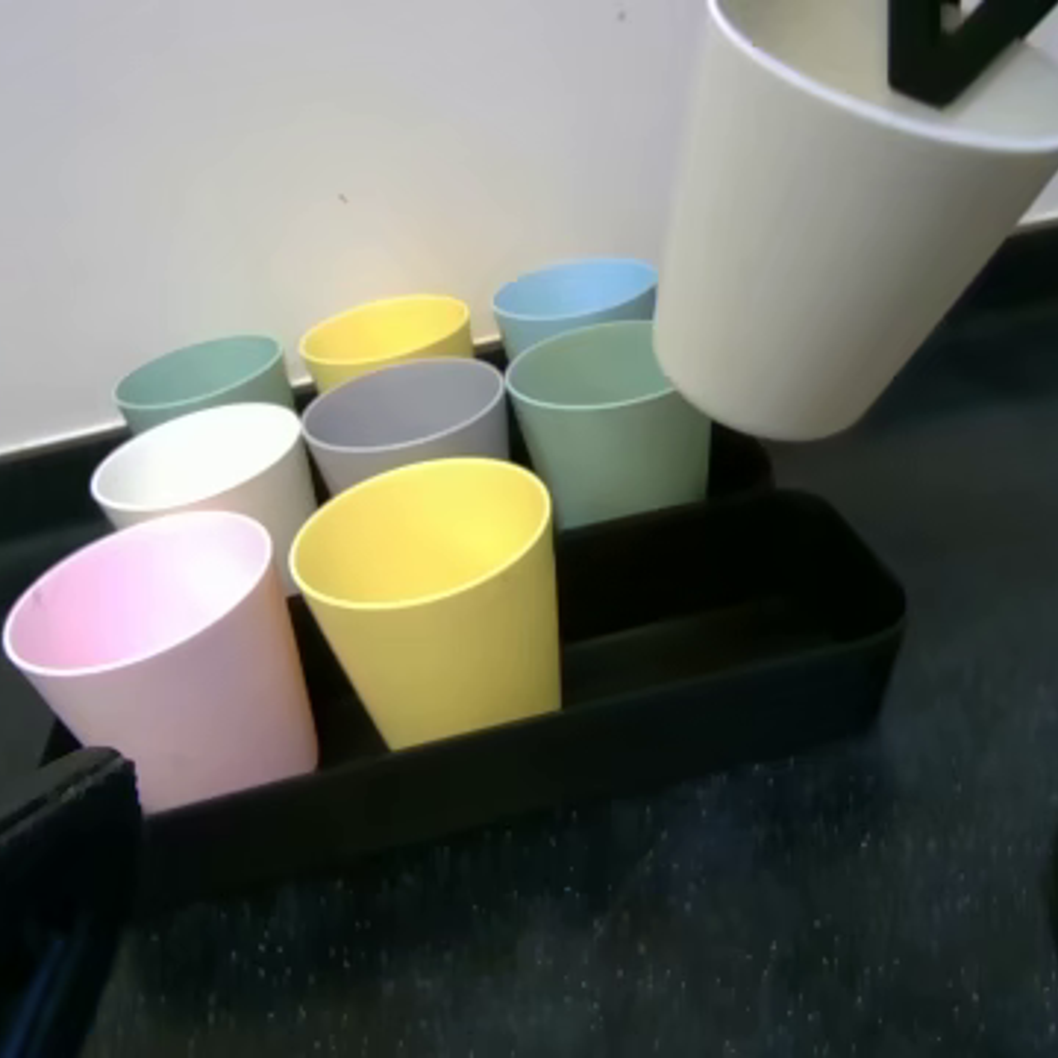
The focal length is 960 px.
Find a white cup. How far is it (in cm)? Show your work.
Position in the image: (859, 204)
Edge pixels: (676, 178), (1006, 236)
Span in pixels = √((1006 − 676)² + (236 − 178)²) = 335 px
Real span ≈ 7.1 cm
Depth = focal length × real span ÷ span in pixels = 960 × 7.1 ÷ 335 = 20.3 cm
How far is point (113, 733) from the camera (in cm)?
25.1
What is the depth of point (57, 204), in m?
0.427
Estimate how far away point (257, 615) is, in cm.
26.4
